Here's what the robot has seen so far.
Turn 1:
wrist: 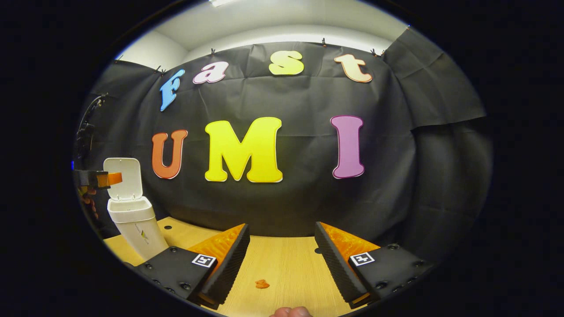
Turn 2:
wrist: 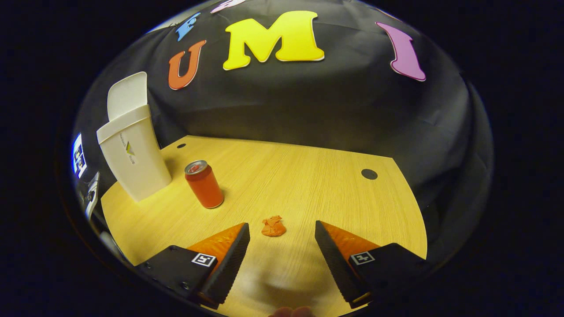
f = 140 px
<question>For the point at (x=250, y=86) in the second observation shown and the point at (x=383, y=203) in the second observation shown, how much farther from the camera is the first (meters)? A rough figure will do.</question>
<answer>0.13 metres</answer>
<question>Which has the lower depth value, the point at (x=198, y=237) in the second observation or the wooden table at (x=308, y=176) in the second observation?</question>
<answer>the point at (x=198, y=237) in the second observation</answer>
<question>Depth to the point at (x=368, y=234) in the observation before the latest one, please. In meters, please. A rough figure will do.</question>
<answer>0.57 metres</answer>
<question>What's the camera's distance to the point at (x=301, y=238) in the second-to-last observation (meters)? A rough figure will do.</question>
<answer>0.60 metres</answer>
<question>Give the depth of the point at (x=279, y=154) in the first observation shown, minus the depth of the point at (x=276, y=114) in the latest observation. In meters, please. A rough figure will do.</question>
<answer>0.09 metres</answer>
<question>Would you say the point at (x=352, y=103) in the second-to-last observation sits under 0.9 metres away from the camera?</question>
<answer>yep</answer>
